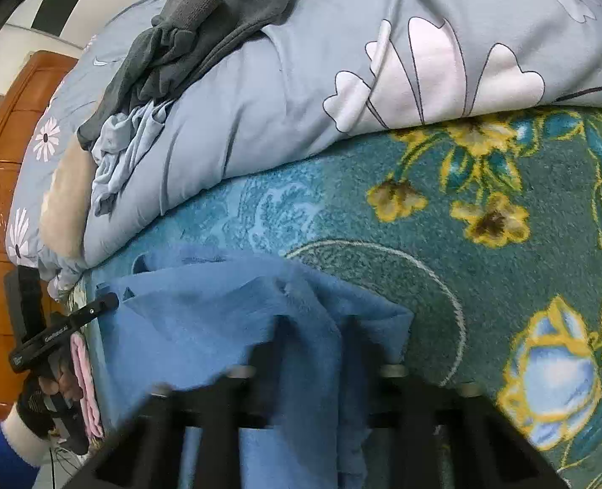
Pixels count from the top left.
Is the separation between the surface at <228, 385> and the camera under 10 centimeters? yes
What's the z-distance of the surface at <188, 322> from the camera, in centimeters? Close to 16.2 centimeters.
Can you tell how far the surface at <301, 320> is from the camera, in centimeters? 12.5 centimeters, roughly.
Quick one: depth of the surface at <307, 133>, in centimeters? Around 14.4 centimeters.
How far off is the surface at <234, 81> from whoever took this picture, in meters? Somewhere near 0.161 meters.
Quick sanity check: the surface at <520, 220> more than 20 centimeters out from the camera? no
